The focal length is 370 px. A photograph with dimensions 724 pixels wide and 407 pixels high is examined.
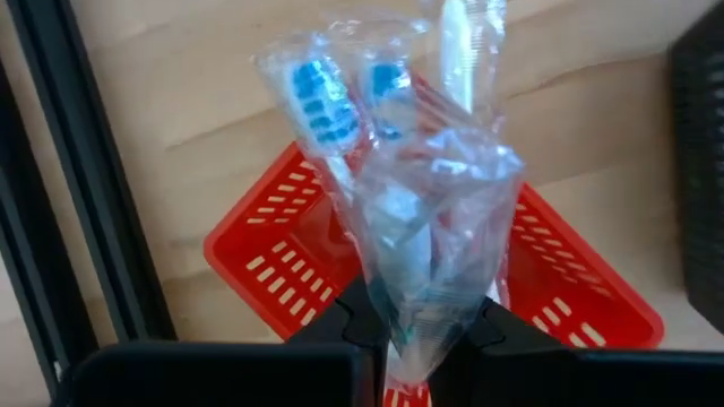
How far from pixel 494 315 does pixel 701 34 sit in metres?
0.16

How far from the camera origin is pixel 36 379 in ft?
0.77

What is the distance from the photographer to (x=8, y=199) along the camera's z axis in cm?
20.7

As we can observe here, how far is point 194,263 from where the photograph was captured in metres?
0.22

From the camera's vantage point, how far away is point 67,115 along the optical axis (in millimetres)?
198

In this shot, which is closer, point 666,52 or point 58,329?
point 666,52

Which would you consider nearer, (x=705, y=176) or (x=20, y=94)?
(x=705, y=176)

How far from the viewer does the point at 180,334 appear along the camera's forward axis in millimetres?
222

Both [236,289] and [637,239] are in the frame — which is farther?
[637,239]

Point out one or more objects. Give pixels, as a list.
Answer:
- plastic-wrapped toothbrush (338, 147)

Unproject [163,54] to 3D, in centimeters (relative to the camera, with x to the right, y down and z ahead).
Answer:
(-11.4, -8.6, 20.5)

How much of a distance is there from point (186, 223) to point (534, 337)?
0.20 meters

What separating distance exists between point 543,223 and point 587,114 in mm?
78

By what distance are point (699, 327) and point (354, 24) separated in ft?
0.78

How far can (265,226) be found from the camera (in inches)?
6.78

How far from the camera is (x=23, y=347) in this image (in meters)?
0.23

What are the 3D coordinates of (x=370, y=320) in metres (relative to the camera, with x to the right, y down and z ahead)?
(0.001, 0.021, 0.067)

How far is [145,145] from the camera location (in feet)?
0.70
